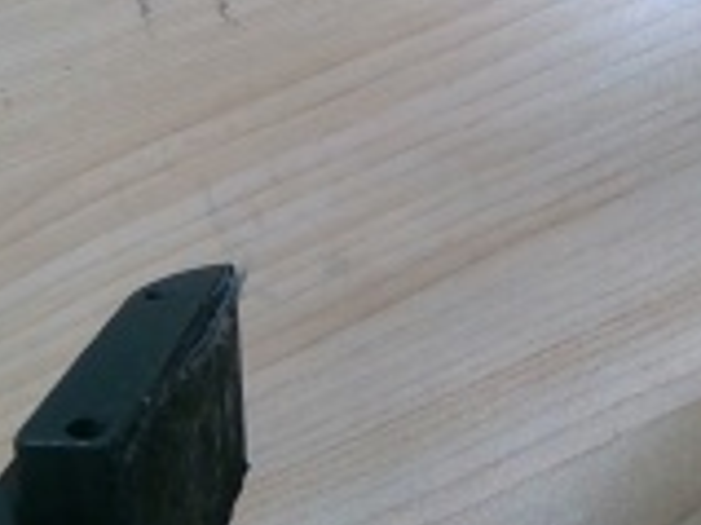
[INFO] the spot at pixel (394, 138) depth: 228 mm
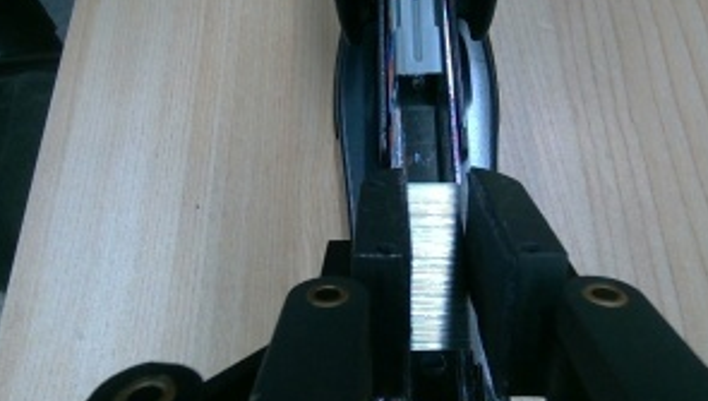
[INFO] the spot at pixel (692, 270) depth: 150 mm
